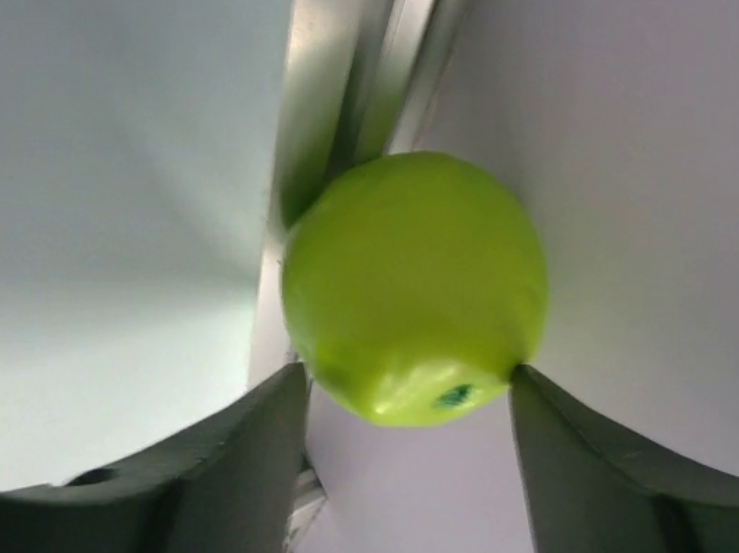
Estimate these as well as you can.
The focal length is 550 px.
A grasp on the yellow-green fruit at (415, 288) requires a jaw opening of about 7 cm.
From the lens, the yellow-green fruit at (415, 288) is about 13 cm away.
